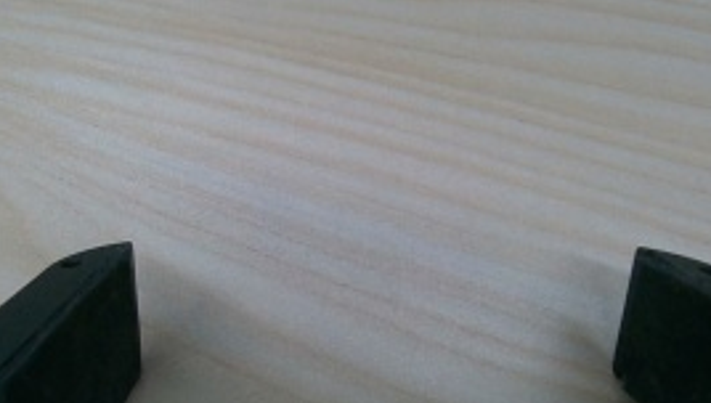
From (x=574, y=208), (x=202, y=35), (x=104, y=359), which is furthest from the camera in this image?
(x=202, y=35)

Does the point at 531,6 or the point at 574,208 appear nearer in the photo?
the point at 574,208

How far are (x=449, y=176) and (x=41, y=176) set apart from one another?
0.084 metres

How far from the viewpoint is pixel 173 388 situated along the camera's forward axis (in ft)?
0.309

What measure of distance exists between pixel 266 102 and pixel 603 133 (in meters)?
0.074

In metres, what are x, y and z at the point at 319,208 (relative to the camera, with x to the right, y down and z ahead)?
(-0.007, 0.001, 0.115)

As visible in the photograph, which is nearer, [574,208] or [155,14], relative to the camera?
[574,208]

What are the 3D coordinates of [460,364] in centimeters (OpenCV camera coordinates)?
(1.8, 2.8, 10.0)

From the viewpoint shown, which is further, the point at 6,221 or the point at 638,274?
the point at 6,221

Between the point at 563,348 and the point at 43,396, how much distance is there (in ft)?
0.272

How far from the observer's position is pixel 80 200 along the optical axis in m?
0.113

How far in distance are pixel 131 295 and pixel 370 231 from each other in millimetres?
48

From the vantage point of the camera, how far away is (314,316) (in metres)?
0.103

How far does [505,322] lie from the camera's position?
10.4 cm

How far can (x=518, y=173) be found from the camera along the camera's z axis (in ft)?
0.402

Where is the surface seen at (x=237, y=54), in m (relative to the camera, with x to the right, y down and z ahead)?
(-0.028, -0.035, 0.136)

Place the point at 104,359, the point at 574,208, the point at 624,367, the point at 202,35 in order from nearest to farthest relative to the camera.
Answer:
the point at 104,359
the point at 624,367
the point at 574,208
the point at 202,35

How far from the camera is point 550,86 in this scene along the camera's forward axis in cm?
13.6

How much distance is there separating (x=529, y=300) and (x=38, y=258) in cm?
9.3

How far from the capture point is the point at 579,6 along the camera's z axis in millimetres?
151

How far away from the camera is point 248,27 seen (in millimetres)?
141

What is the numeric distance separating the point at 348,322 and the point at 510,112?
0.061 m

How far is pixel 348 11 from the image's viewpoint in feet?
0.479
